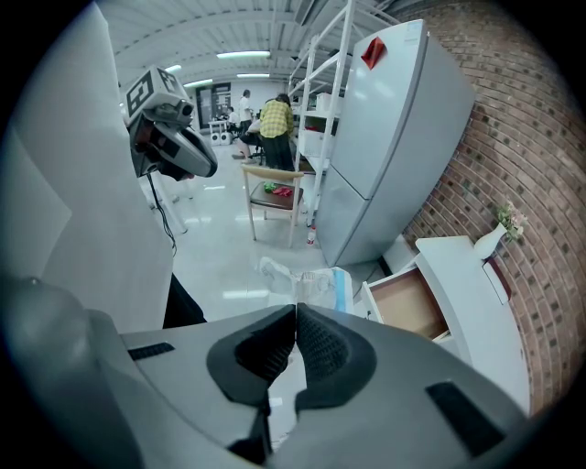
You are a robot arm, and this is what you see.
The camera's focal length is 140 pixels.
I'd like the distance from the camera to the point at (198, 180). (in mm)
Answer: 2067 mm.
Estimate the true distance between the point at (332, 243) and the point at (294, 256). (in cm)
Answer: 39.1 cm.
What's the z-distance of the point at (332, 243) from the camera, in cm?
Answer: 111.2 cm.
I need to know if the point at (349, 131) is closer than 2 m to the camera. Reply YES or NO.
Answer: YES.
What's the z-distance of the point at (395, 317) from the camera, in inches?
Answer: 19.1 in.
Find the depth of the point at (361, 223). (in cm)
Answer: 82.4 cm.
